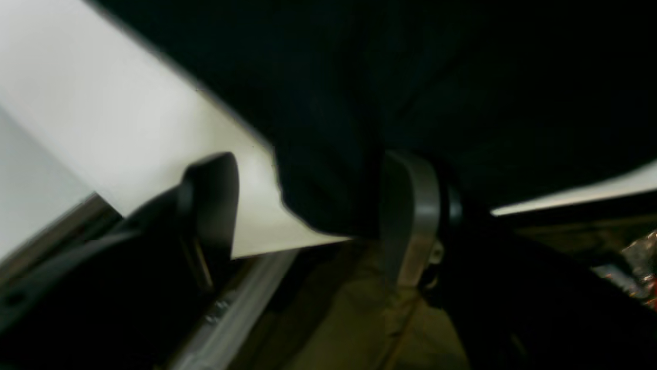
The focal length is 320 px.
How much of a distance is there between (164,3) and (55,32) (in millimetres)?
111

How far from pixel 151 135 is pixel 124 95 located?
33 millimetres

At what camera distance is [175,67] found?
186mm

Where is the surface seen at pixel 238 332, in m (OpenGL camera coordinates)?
(-0.156, -0.255, -0.539)

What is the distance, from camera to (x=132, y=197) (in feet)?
1.048

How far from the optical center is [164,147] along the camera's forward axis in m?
0.245

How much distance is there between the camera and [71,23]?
199 mm

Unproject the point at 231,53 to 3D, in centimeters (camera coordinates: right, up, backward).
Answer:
(-5.0, 6.8, -16.4)

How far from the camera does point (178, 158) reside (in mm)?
248

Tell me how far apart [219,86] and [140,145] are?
123mm

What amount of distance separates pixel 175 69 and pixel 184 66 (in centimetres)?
1.0

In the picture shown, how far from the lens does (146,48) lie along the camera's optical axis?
187 millimetres

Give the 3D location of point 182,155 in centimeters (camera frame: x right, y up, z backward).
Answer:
(-11.3, 2.3, -24.4)

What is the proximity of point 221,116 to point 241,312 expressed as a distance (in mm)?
446

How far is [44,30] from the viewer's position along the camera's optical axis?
0.697 ft

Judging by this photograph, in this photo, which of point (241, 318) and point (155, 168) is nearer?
point (155, 168)

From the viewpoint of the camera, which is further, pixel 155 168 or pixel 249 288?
pixel 249 288

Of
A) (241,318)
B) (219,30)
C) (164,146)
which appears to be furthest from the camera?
(241,318)

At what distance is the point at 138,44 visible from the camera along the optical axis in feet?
0.618

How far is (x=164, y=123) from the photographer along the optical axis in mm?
226

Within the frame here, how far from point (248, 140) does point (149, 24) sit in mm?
83

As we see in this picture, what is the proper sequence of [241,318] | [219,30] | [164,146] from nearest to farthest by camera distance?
1. [219,30]
2. [164,146]
3. [241,318]
